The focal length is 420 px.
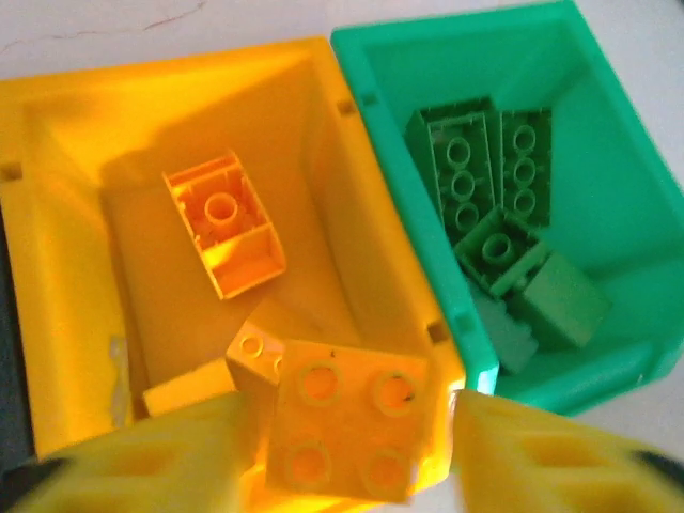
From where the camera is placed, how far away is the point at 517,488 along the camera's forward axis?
2.21 inches

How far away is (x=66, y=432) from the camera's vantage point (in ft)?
0.367

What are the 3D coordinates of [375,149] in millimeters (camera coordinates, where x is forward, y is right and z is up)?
(154, 12, 39)

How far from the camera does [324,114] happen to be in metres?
0.163

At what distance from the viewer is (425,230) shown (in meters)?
0.146

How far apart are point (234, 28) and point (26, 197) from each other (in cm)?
17.7

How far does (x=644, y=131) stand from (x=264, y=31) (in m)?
0.212

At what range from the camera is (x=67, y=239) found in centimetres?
14.1

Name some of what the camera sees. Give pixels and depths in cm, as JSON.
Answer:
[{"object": "yellow four-stud brick", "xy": [347, 428], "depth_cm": 8.2}, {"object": "yellow bin", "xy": [64, 267], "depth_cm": 13.2}, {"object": "green bin", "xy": [609, 160], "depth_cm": 18.7}]

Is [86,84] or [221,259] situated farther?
[221,259]

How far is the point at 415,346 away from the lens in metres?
0.145

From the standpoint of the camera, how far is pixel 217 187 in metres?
0.177

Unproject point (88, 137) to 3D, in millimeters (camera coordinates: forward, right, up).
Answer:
(159, -97, 45)

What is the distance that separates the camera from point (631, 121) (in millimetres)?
178

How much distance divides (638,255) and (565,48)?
10.0 centimetres

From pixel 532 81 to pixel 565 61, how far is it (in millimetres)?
20

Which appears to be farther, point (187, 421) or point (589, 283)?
point (589, 283)

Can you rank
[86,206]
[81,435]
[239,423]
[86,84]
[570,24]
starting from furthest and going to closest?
[570,24] → [86,206] → [86,84] → [81,435] → [239,423]
